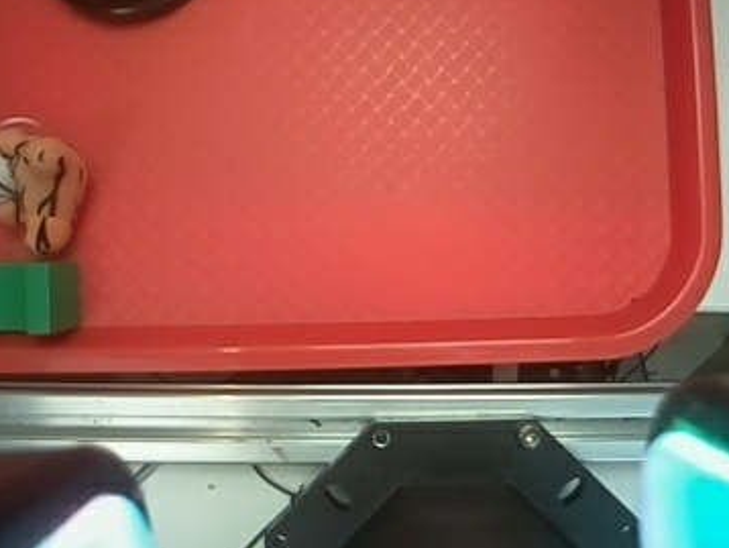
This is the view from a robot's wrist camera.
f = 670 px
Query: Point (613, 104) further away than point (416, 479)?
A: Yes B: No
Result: A: Yes
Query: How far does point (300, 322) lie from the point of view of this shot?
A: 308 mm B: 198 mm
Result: A: 308 mm
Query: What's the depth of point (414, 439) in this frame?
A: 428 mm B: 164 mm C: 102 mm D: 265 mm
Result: D: 265 mm
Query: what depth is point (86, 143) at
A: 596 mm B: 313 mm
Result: B: 313 mm
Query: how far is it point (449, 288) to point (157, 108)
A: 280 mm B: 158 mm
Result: B: 158 mm
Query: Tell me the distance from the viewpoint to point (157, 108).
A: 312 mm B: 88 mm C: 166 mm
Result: A: 312 mm
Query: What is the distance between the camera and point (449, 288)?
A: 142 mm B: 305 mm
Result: B: 305 mm
